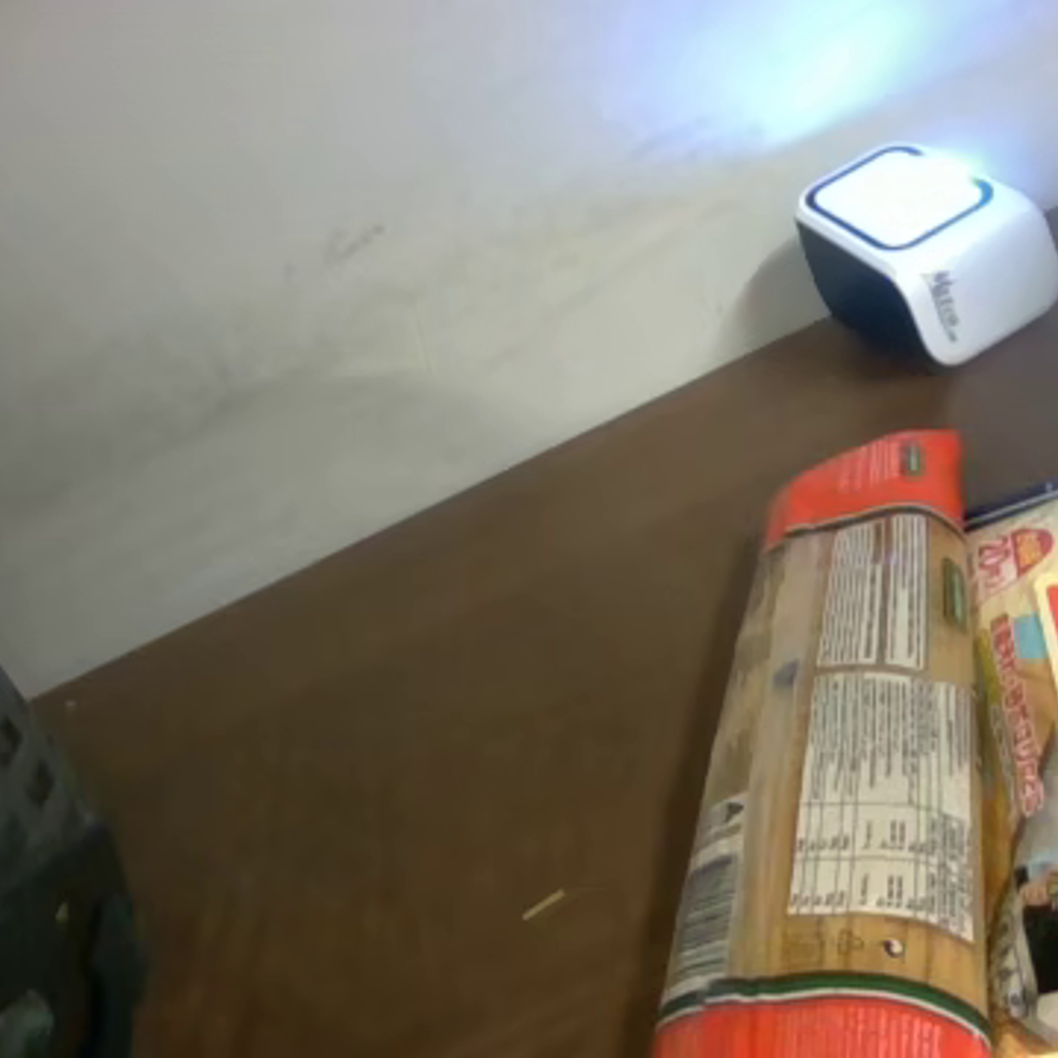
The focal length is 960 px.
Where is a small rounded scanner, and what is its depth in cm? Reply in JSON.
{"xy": [927, 239], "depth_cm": 47.9}
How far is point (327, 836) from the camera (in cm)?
39.1
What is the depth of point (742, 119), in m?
0.545
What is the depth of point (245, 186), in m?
0.516
